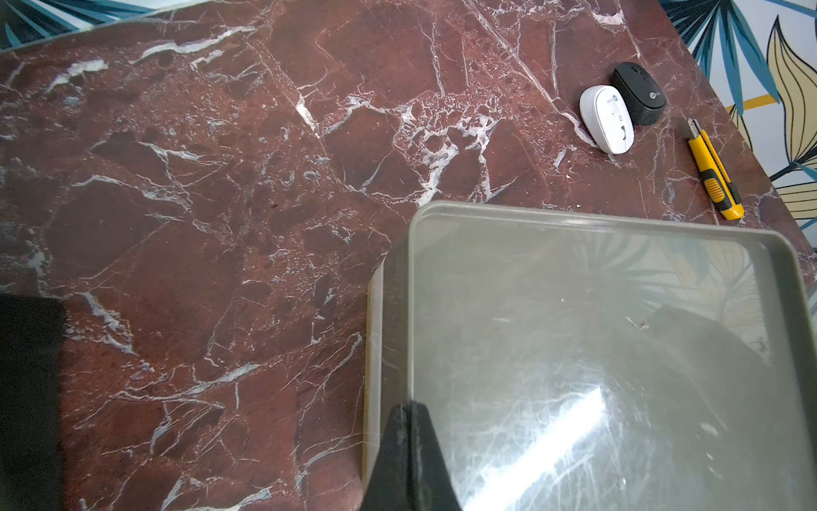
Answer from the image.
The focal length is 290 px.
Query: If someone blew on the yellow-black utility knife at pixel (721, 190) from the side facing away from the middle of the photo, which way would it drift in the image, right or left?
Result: left
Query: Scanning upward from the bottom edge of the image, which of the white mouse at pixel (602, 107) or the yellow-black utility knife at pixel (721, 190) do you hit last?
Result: the white mouse
